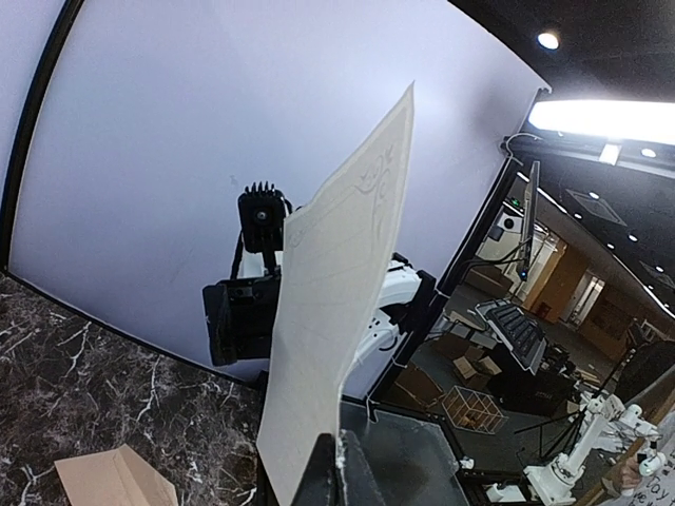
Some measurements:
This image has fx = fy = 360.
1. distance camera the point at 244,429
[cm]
~62.7 cm.
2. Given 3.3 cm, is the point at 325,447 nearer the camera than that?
No.
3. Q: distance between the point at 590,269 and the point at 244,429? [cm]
~563.6 cm.
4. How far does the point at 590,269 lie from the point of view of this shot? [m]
~4.484 m.
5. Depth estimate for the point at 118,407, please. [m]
~0.513 m.
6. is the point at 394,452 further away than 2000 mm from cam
No.
